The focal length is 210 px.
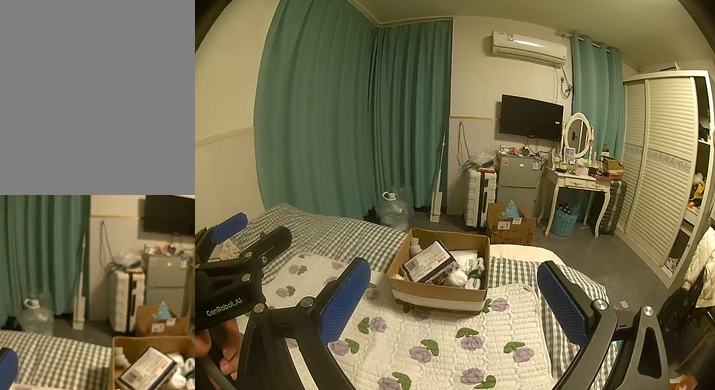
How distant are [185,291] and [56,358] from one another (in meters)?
1.990

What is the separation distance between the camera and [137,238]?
214.6cm

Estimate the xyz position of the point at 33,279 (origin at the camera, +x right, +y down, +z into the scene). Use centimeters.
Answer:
(-69.6, -14.1, 223.9)

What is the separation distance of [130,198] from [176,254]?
2.453 ft

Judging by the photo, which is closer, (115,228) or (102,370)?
(102,370)

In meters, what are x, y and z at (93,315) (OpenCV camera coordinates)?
(-0.051, 0.262, 2.372)

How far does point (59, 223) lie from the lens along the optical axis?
82.22 inches

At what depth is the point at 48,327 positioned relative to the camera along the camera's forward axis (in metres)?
1.736

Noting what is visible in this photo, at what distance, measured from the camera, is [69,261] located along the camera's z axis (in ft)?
7.304

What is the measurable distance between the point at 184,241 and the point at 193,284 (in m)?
0.484

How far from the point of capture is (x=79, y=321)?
2214 mm

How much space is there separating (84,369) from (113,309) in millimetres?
1537

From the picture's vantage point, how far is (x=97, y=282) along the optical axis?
2.275 meters

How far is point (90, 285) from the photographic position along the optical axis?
2.285 meters

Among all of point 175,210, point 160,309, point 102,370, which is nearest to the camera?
point 102,370

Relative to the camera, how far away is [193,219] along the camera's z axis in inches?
80.11

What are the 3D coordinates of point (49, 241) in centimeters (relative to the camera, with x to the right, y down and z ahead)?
(-50.9, -53.7, 217.1)

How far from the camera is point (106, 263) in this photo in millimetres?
2221

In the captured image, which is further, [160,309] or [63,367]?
[160,309]

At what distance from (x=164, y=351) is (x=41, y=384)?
32.5cm

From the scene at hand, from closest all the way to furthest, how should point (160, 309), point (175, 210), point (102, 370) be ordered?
point (102, 370) < point (160, 309) < point (175, 210)

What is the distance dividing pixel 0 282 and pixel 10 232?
53.1 centimetres

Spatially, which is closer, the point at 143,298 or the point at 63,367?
the point at 63,367
